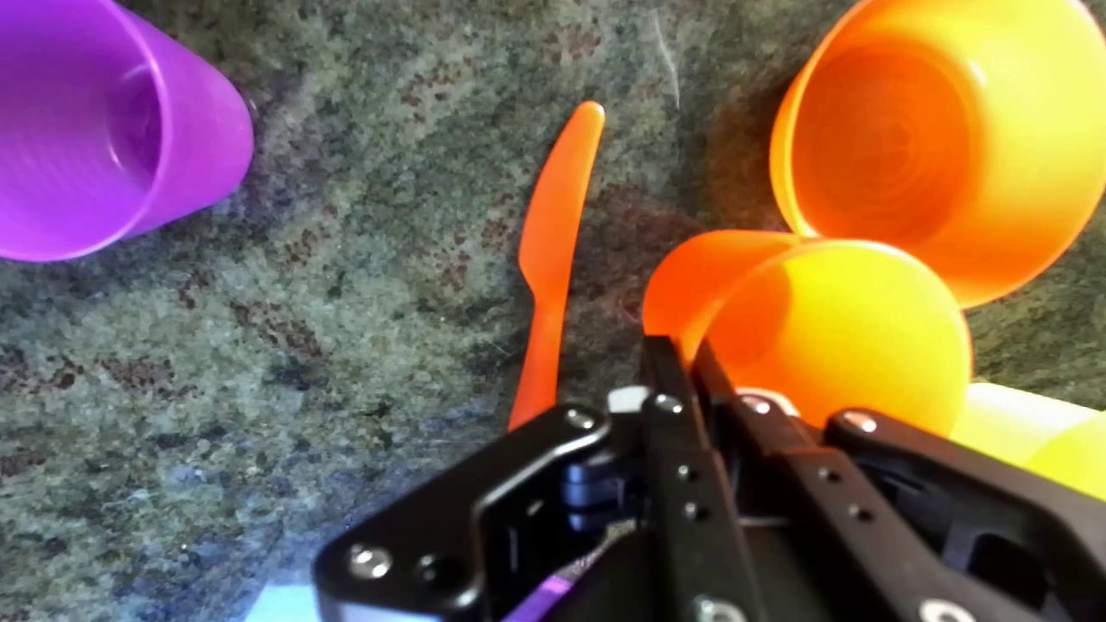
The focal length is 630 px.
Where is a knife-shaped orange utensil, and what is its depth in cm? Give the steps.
Location: (549, 251)
Edges: (517, 259), (571, 269)
Size in the image = sqrt((571 - 517)^2 + (269 - 259)^2) = 55 px
Real size: about 2.3 cm
Depth = focal length * real size / size in the image = 630 * 2.3 / 55 = 26.3 cm
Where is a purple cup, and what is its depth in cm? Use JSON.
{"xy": [187, 129], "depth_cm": 17.8}
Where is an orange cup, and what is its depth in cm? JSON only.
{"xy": [824, 320], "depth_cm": 22.3}
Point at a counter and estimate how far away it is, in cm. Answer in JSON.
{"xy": [371, 327], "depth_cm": 26.8}
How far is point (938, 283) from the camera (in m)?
0.168
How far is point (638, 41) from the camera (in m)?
0.251
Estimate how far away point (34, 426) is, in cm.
26.7
